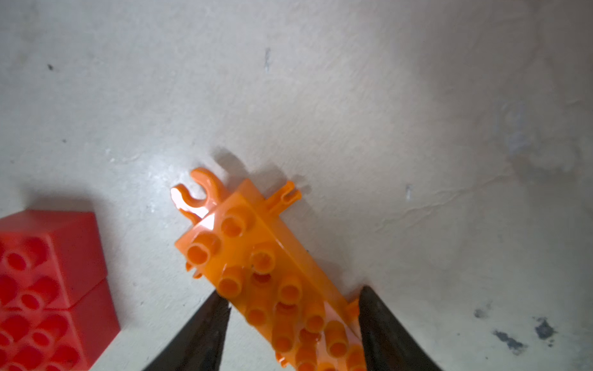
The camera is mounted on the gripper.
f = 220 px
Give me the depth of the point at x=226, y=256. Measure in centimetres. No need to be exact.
Roughly 8 centimetres from the viewpoint.

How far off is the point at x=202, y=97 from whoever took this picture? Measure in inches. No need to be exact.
About 3 inches.

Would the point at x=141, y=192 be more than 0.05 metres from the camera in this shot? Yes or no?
yes

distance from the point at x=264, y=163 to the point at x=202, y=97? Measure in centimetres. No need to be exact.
~3 centimetres

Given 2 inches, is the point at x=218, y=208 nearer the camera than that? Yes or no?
no

